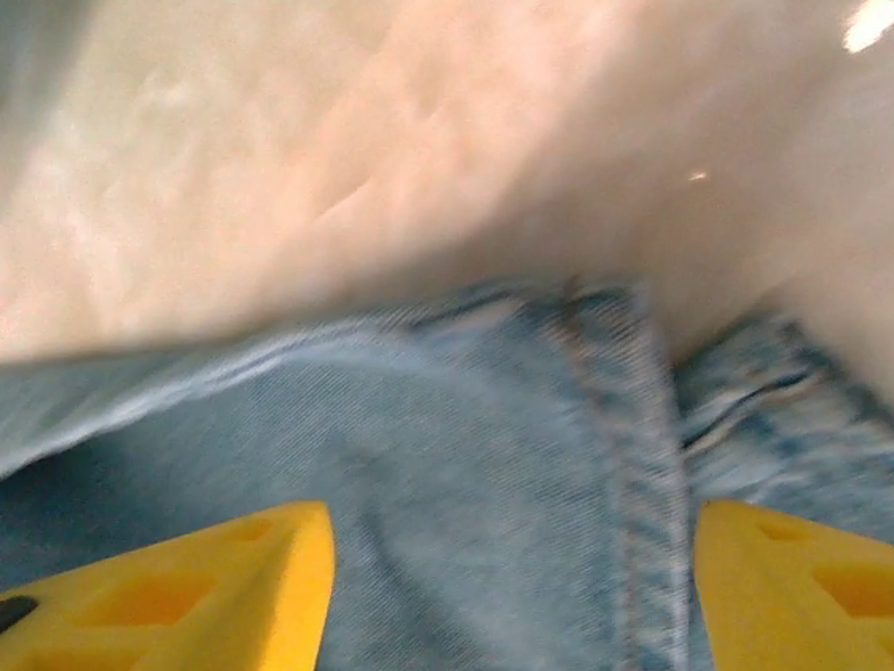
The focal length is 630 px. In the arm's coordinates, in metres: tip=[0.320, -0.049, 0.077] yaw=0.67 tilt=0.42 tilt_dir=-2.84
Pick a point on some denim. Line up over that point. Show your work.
Denim: at (480, 432)
Going straight down, the gripper lands at: (617, 365)
Offset right in the picture ≈ -0.036 m
Offset up in the picture ≈ -0.025 m
Picture right, in the arm's axes = (cos(yaw), sin(yaw)) = (cos(0.67), sin(0.67)) = (0.784, 0.621)
Picture up, in the arm's axes = (-sin(yaw), cos(yaw)) = (-0.621, 0.784)
Move = offset right × picture right + offset up × picture up = -0.036 × (0.784, 0.621) + (-0.025) × (-0.621, 0.784) = (-0.013, -0.042) m
Target = tip + move = (0.320, -0.049) + (-0.013, -0.042) = (0.307, -0.091) m
Length of the move = √((-0.013)² + (-0.042)²) = 0.044 m
Lined up before moving (within 0.02 m)? 0.044 ≥ 0.02, so no
